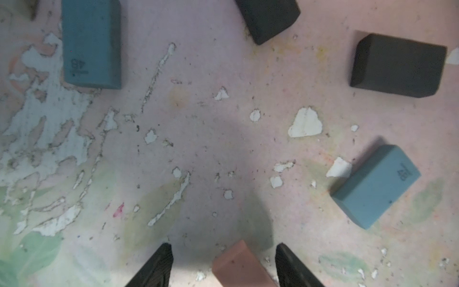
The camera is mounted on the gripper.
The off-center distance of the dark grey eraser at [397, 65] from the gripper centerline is 0.093 m right.
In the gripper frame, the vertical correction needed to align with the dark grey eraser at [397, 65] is 0.087 m up.
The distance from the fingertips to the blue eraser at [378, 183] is 0.094 m.
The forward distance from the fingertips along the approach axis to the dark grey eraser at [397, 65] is 0.035 m.
